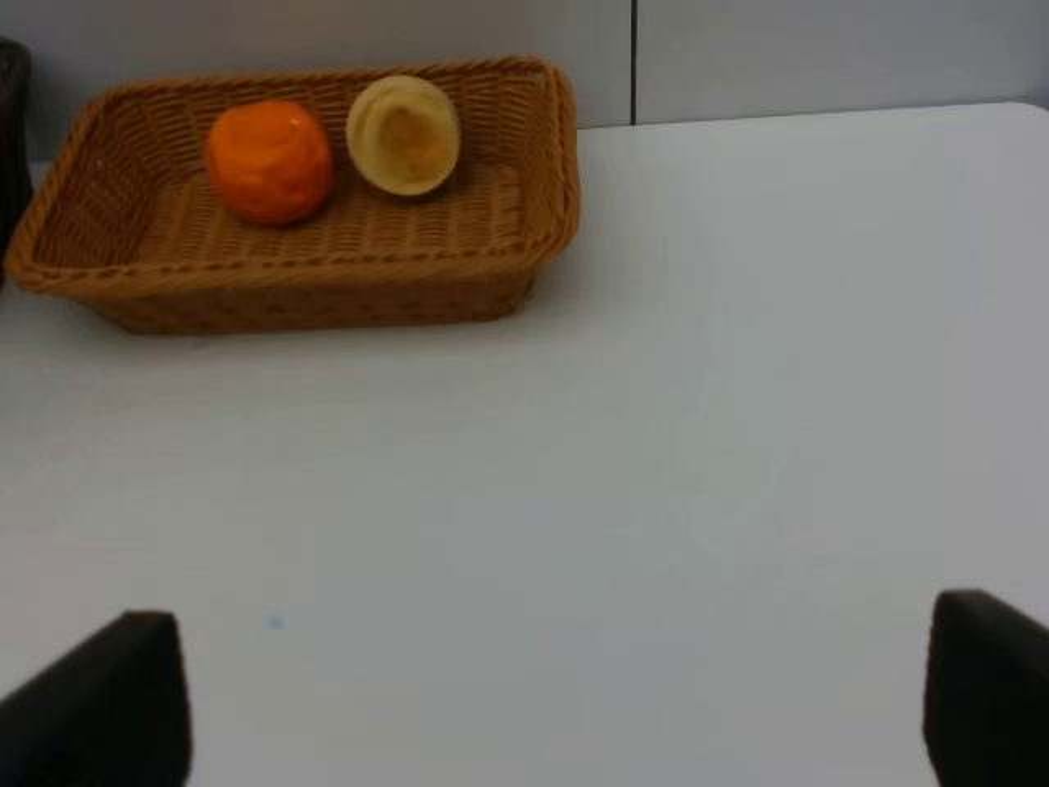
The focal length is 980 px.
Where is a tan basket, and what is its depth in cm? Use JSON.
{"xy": [125, 233], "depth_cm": 58.0}
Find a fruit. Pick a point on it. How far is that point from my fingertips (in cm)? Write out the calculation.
Where the fingertips would meet: pixel (559, 653), depth ≈ 12.0 cm
Fruit: pixel (271, 171), depth ≈ 54.7 cm
Ahead = object depth - fingertip depth = 54.7 - 12.0 = 42.7 cm
Right of the fingertips ≈ -14.2 cm
Down from the fingertips ≈ -15.7 cm
Distance = sqrt(ahead^2 + right^2 + down^2) = sqrt(42.7^2 + (-14.2)^2 + (-15.7)^2) = 47.7 cm
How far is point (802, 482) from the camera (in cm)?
44.6
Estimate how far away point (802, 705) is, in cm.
37.2
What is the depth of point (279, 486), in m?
0.468
